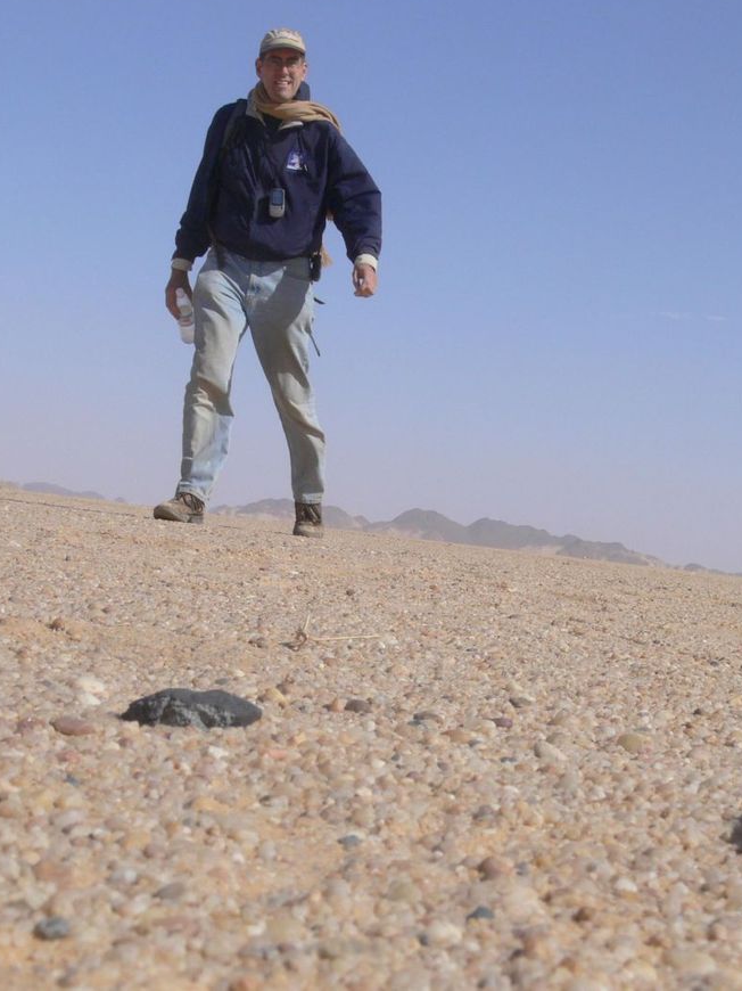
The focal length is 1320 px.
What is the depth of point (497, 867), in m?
1.84
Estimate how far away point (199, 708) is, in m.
2.38
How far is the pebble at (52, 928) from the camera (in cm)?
149.3
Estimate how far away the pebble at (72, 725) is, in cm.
223.0
